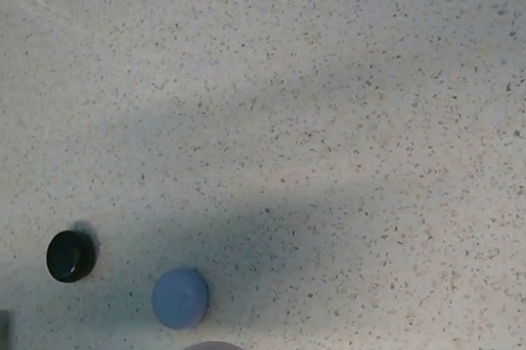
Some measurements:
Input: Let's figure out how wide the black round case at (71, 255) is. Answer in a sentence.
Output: I'd say 1.9 inches.
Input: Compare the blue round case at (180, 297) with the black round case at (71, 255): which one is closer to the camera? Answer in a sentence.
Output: The closer one is the blue round case.
